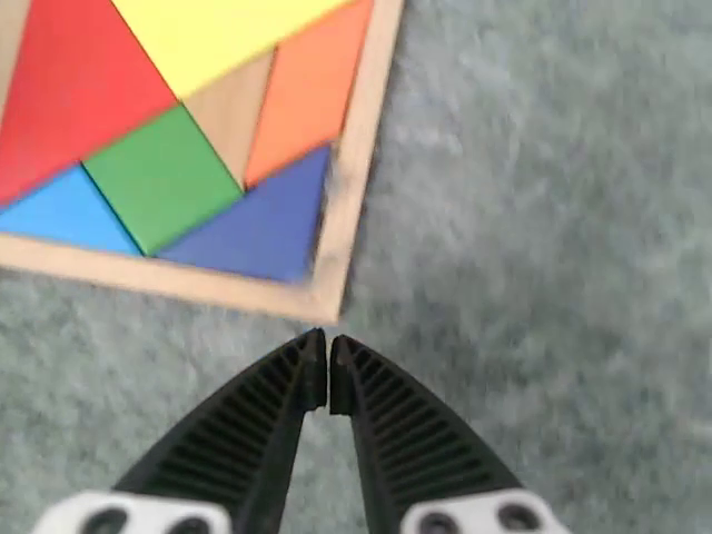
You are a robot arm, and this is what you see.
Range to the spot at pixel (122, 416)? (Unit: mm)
Approximately 161 millimeters.
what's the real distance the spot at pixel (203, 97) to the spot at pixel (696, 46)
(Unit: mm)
Estimated: 179 millimeters.
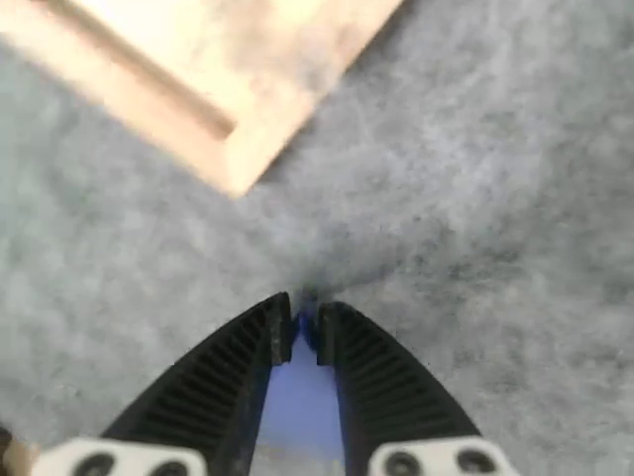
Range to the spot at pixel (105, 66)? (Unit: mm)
Approximately 92 millimeters.
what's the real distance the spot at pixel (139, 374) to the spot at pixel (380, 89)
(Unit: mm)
Estimated: 112 millimeters.
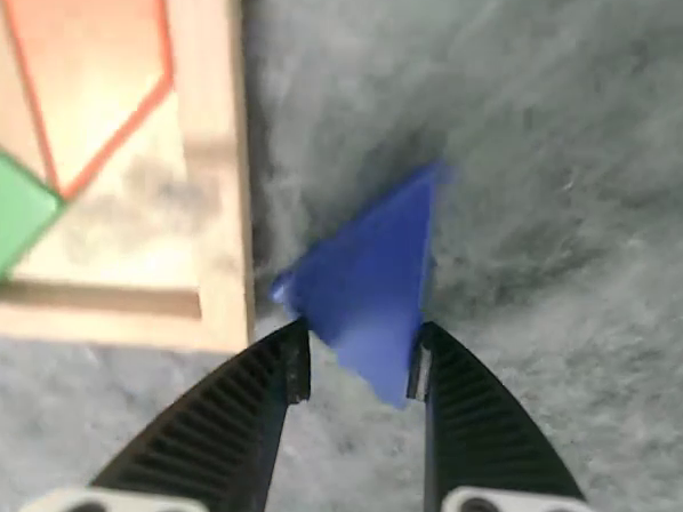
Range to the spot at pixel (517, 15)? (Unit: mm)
Approximately 91 millimeters.
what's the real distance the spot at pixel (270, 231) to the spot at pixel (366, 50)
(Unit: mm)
Estimated: 44 millimeters.
